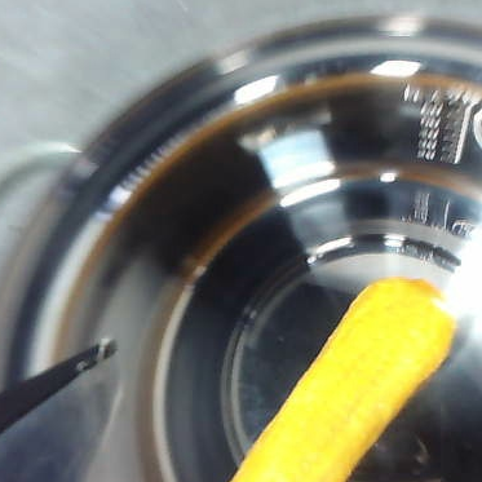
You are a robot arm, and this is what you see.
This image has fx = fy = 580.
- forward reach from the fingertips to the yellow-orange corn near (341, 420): 2.1 inches.
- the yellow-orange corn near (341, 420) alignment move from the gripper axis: 0.2 inches right; 2.4 inches down.
